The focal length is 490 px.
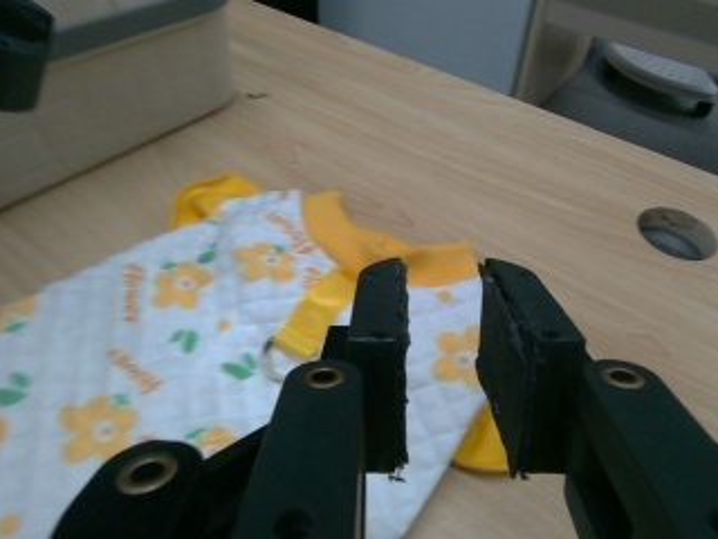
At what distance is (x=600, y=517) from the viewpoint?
0.063 metres

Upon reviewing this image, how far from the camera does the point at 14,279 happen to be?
270 millimetres

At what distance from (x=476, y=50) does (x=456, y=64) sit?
0.251 ft

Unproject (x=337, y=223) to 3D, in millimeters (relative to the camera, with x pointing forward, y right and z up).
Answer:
(273, -11, 26)

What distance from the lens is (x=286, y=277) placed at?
24.1 cm

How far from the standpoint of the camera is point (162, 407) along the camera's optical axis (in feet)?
0.672

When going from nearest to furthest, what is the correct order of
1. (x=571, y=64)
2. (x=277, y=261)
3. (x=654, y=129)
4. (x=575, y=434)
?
1. (x=575, y=434)
2. (x=277, y=261)
3. (x=654, y=129)
4. (x=571, y=64)

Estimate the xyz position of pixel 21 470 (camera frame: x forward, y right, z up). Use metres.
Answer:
(0.187, -0.122, -0.073)

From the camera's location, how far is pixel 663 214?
30.3cm

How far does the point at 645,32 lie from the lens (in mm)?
1091

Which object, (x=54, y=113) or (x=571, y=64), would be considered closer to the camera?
(x=54, y=113)

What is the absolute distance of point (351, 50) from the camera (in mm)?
467

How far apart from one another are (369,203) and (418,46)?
128.0 cm

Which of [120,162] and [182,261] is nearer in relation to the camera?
[182,261]

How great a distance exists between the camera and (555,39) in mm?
1312

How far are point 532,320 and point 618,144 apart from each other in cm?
34.3

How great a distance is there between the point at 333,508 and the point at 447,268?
21.4 centimetres
